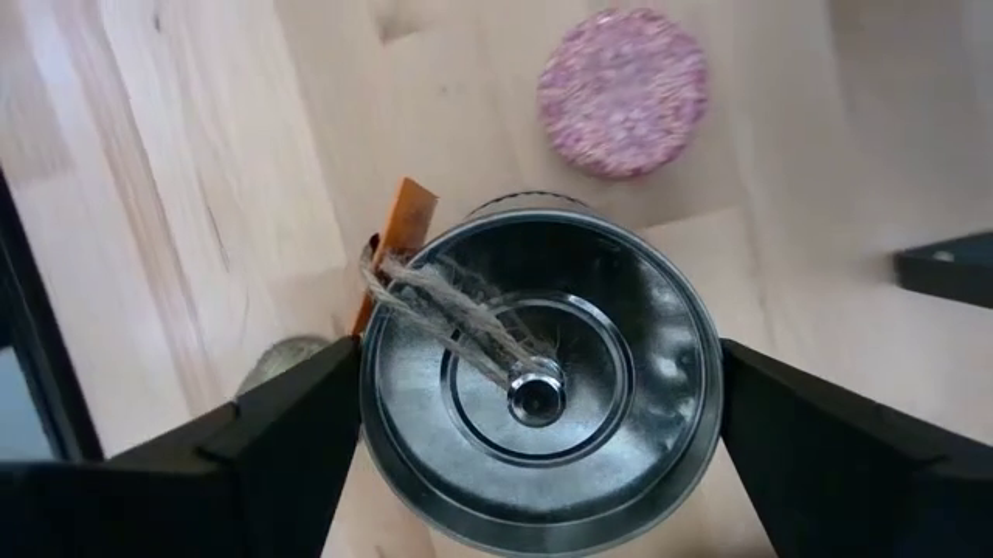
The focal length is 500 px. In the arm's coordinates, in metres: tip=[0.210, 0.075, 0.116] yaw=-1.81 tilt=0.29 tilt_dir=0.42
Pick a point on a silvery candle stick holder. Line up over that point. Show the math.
Silvery candle stick holder: at (534, 394)
Where the gripper would land: (542, 362)
Gap right in the image ≈ 0.000 m
Gap up in the image ≈ -0.003 m
Image right, in the arm's axes = (cos(yaw), sin(yaw)) = (cos(-1.81), sin(-1.81)) = (-0.237, -0.972)
Image up, in the arm's axes = (-sin(yaw), cos(yaw)) = (0.972, -0.237)
Move = gap right · image right + gap up · image up = 0.000 · (-0.237, -0.972) + (-0.003) · (0.972, -0.237) = (-0.003, 0.001) m
Target = tip + move = (0.210, 0.075) + (-0.003, 0.001) = (0.207, 0.076) m
Length of the move = √((-0.003)² + 0.001²) = 0.003 m
Lined up before moving (within 0.02 m)? 0.003 < 0.02, so yes
